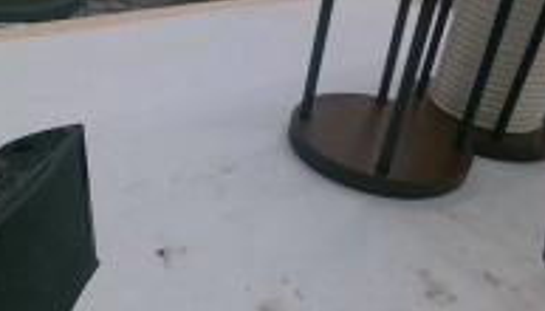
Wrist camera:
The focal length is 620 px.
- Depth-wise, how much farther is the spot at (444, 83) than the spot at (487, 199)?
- Roughly 6.4 cm
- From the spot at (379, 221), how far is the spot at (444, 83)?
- Roughly 14.0 cm
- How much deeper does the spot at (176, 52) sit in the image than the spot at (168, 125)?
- Roughly 10.0 cm
